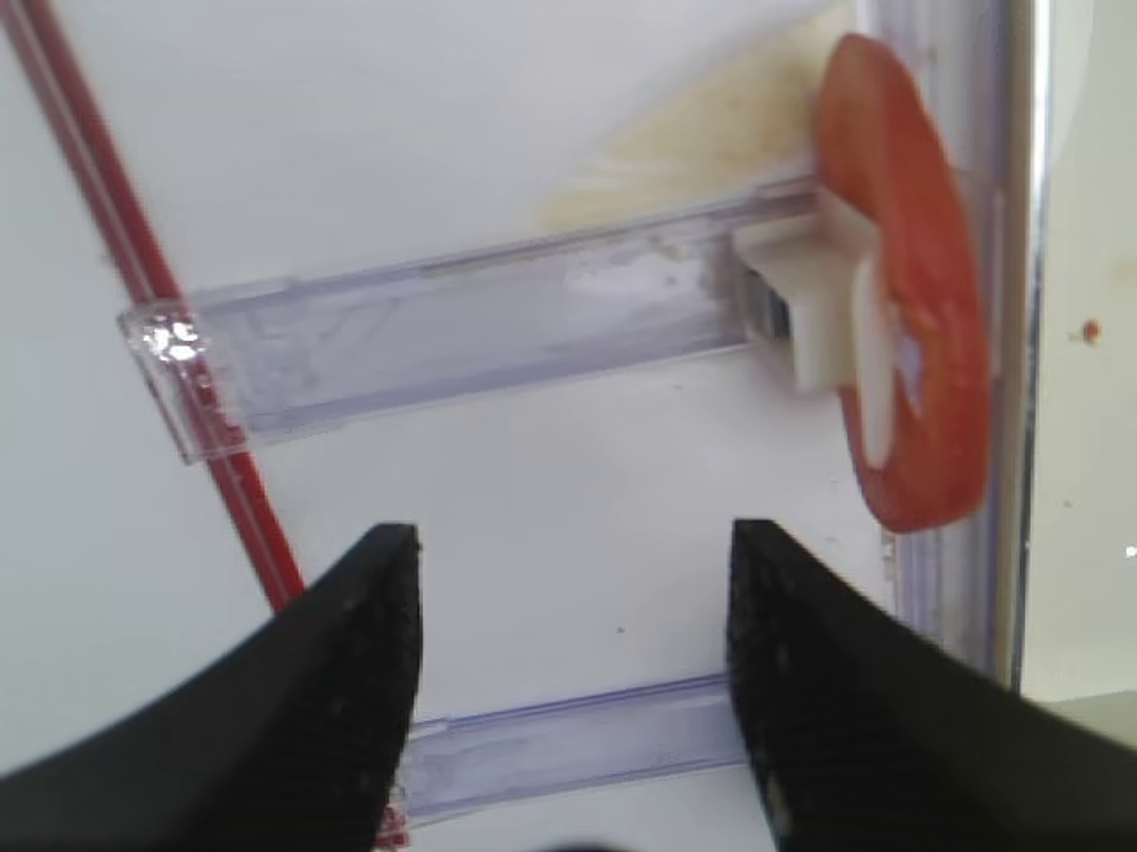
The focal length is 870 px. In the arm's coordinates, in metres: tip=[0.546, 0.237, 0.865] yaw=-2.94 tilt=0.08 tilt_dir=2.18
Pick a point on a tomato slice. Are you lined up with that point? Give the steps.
Tomato slice: pixel (882, 160)
Going straight down, the gripper lands at: (558, 333)
Error right in the image ≈ 0.051 m
Error up in the image ≈ 0.049 m
Image right, in the arm's axes = (cos(yaw), sin(yaw)) = (cos(-2.94), sin(-2.94)) = (-0.980, -0.200)
Image up, in the arm's axes = (-sin(yaw), cos(yaw)) = (0.200, -0.980)
Move = error right * image right + error up * image up = 0.051 * (-0.980, -0.200) + 0.049 * (0.200, -0.980) = (-0.040, -0.058) m
Goal = tip + move = (0.546, 0.237) + (-0.040, -0.058) = (0.506, 0.179) m
Distance to move = sqrt((-0.040)^2 + (-0.058)^2) = 0.070 m
Lined up (within 0.02 m)? 0.070 >= 0.02, so no
